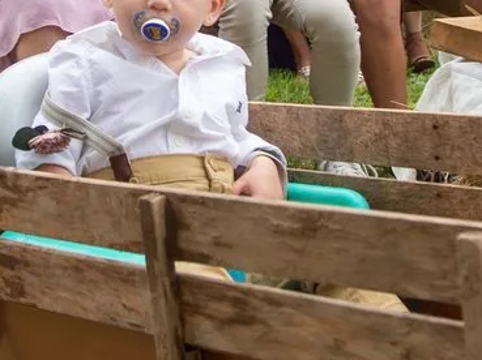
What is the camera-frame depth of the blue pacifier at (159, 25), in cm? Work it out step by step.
Opposite edges: (132, 20), (179, 32)
Real span across the line of sight ≈ 8.7 cm
Apparent span = √((179 - 132)² + (32 - 20)²) = 49 px
Focal length ≈ 1370 px
Depth = focal length × real span / apparent span = 1370 × 8.7 / 49 = 243.2 cm
